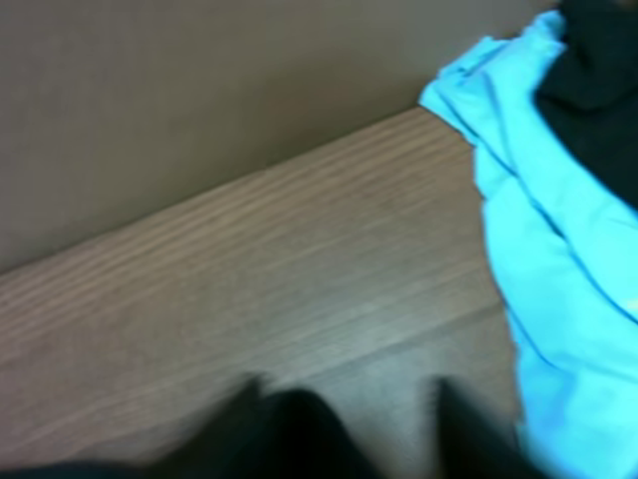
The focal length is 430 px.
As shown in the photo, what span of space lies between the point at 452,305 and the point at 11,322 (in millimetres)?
324

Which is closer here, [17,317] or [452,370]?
[452,370]

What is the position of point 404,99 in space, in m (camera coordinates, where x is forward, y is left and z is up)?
(0.356, -0.072, 0.117)

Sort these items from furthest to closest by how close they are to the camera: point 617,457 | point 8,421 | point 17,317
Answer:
point 17,317, point 8,421, point 617,457

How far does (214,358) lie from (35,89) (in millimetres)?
187

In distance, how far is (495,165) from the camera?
301 millimetres

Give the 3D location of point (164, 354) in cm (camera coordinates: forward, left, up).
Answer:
(30.1, 10.5, -7.8)

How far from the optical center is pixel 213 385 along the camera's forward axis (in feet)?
0.94

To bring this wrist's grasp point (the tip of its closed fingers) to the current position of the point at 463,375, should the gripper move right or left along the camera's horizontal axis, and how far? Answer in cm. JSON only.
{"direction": "right", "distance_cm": 8.1}

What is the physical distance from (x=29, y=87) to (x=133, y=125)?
2.30 inches

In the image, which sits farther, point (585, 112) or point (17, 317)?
point (17, 317)

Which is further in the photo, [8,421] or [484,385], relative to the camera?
[8,421]

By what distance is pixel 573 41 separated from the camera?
28.7cm

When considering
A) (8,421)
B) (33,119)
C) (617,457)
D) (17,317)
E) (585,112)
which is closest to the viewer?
(617,457)

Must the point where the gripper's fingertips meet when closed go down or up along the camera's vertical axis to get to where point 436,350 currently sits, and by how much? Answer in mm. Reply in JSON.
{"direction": "down", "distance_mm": 35}

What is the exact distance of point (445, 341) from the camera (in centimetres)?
26.5

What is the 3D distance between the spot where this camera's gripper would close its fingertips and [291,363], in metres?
0.19

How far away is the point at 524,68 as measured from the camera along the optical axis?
296 millimetres

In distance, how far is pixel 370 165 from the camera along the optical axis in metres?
0.33

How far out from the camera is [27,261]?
359mm

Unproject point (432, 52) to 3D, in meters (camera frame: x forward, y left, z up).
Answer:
(0.321, -0.087, 0.142)

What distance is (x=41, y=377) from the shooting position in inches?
12.34

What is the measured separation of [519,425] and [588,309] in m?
0.08

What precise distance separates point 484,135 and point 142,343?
28.5cm

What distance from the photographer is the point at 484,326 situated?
0.865ft

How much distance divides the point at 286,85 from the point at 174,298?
0.17 meters

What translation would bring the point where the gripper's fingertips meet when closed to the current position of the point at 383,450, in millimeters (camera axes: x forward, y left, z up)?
(153, -32, -88)
